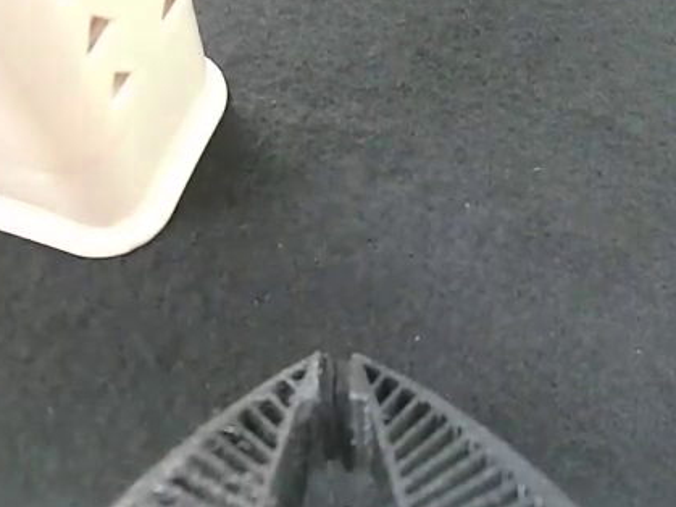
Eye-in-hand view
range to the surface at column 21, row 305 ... 18.0 cm
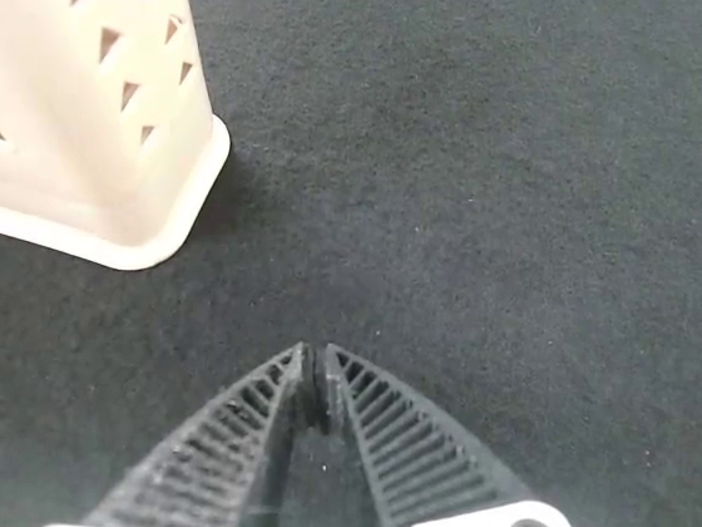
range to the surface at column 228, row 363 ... 17.0 cm
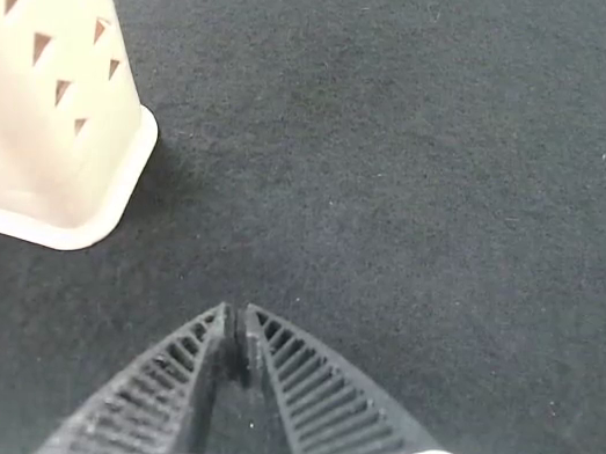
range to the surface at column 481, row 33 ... 24.3 cm
